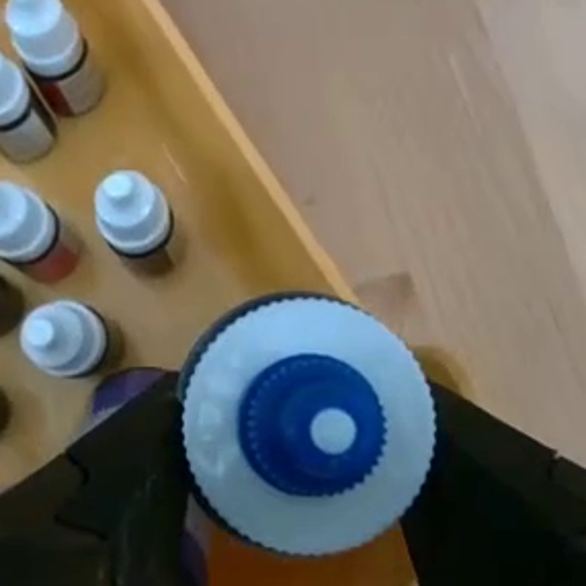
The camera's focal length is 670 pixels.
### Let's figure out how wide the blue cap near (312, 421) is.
Probably around 1.5 centimetres.

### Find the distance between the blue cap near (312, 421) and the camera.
About 7.0 centimetres.

